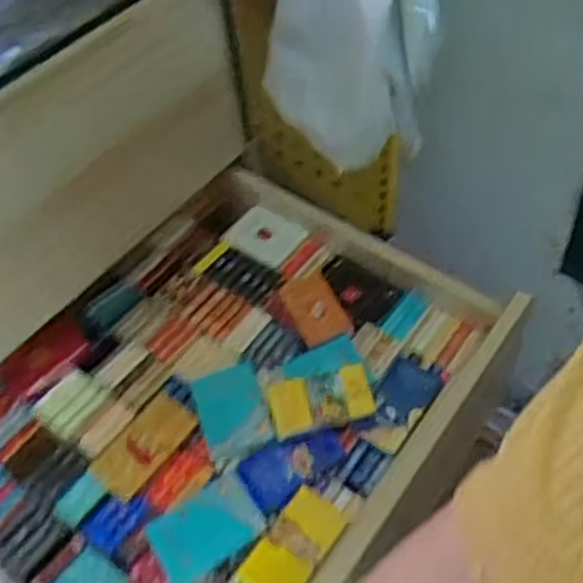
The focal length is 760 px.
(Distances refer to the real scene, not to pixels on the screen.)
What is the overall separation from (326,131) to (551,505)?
49.0 cm

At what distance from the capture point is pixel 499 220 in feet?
3.528

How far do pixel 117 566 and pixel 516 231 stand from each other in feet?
2.225

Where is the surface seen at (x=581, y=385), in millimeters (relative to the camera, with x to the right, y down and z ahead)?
(115, 37, 298)

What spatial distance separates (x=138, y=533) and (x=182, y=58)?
1.566 ft

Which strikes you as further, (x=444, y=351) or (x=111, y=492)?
(x=444, y=351)

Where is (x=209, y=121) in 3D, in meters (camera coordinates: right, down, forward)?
(-0.095, -0.201, 0.899)

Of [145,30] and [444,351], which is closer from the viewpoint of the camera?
[145,30]

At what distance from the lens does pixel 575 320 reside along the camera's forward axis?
1.099 m

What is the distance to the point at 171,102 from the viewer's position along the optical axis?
2.793ft

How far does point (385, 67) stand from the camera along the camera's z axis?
68.2 centimetres

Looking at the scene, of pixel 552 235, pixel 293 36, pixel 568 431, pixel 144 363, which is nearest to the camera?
pixel 568 431

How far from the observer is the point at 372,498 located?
2.480 feet

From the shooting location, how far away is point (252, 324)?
90.4 centimetres

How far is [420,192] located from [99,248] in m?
0.440

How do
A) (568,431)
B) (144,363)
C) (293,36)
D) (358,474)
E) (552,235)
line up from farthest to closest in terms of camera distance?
(552,235) → (144,363) → (358,474) → (293,36) → (568,431)

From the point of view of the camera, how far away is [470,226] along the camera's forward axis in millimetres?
1089

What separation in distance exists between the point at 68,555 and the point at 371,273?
0.423 m

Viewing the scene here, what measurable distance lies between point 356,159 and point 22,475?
46.0 cm

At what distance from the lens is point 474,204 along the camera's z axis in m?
1.060

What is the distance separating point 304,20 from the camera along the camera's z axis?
695 mm

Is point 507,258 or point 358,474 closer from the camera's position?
point 358,474

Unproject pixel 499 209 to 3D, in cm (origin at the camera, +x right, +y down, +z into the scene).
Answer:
(29.8, -11.8, 106.1)
